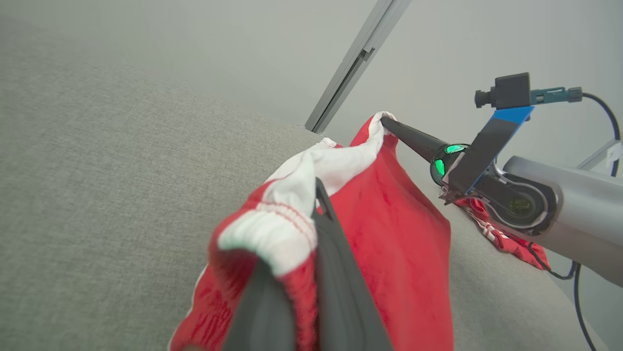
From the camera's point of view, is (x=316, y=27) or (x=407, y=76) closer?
(x=316, y=27)

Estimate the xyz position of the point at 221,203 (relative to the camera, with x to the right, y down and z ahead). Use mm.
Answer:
(-67, 25, 178)

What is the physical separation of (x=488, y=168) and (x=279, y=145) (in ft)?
0.693

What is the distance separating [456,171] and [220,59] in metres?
0.549

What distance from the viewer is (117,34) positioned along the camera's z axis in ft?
1.647

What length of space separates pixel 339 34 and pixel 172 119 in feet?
1.530

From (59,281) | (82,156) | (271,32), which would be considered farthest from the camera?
(271,32)

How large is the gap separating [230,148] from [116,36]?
20.31 inches

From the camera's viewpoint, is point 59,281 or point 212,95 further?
point 212,95

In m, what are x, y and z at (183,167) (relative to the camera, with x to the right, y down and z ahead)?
(-0.100, -0.001, 0.187)

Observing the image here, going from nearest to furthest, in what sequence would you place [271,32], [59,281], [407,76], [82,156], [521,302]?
[59,281]
[82,156]
[521,302]
[271,32]
[407,76]

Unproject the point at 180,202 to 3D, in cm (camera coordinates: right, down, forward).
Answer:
(-8.9, 2.3, 16.3)

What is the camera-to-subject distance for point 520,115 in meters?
0.190

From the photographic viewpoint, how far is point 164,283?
124mm

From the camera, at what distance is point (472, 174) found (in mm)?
207

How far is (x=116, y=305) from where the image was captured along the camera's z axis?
4.24 inches

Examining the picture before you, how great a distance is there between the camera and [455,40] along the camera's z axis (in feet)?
1.926

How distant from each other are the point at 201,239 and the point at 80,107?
150mm

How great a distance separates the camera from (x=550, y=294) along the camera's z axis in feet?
1.244

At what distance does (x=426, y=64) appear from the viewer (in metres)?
0.620

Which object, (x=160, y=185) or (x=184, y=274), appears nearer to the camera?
(x=184, y=274)

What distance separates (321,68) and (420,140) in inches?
15.95

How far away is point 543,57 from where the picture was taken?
633mm
